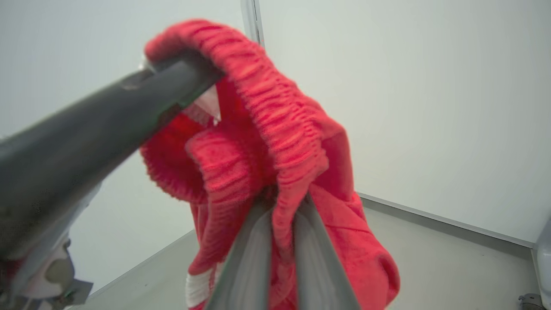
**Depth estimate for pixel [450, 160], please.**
611 millimeters

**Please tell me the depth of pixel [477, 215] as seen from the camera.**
614 millimeters

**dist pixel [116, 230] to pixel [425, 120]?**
982 millimeters

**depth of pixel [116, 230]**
629 millimeters

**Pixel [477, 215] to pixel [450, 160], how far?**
189 millimeters

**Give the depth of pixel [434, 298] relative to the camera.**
535 millimeters

